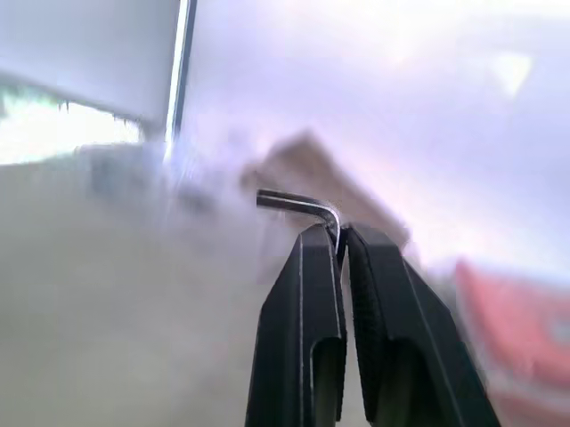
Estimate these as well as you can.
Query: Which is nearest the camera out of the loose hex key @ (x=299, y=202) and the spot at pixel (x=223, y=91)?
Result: The loose hex key @ (x=299, y=202), I think.
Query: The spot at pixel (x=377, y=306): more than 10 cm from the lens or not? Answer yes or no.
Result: no
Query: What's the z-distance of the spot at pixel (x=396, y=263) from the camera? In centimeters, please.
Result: Approximately 7.3 cm.
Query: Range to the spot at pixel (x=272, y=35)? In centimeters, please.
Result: Approximately 78.8 cm.
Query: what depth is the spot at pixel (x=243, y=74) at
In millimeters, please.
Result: Looks like 818 mm.
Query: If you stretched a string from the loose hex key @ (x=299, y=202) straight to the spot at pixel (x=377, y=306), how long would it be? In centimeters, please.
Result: I'd say 5.1 cm.
